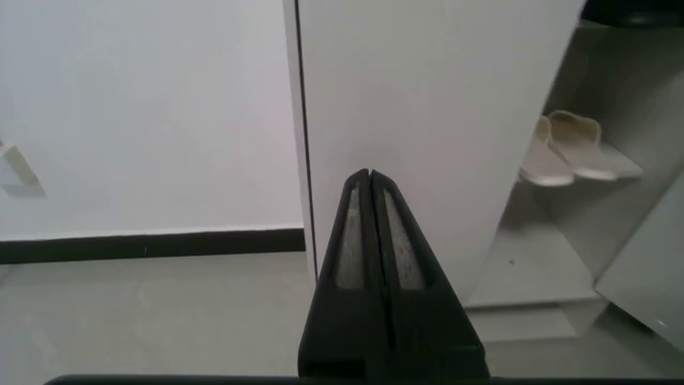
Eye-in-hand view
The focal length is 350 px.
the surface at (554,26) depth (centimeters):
29
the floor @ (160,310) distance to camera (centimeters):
68
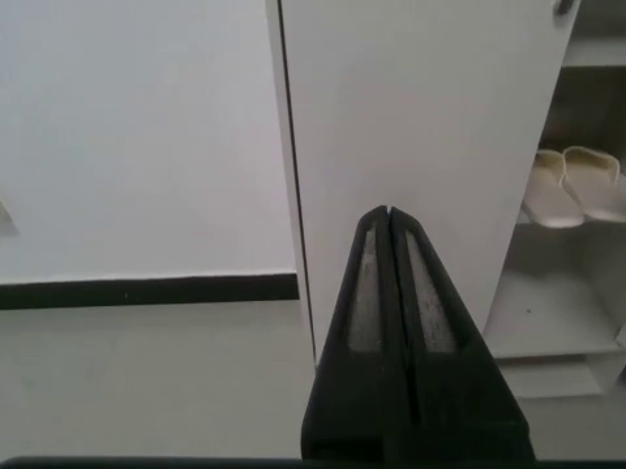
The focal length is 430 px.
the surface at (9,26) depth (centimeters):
58
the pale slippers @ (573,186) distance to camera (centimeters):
53
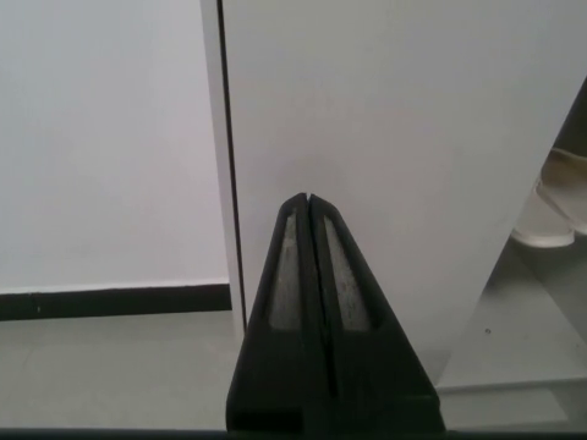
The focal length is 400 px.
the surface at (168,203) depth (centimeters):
59
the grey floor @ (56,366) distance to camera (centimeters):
64
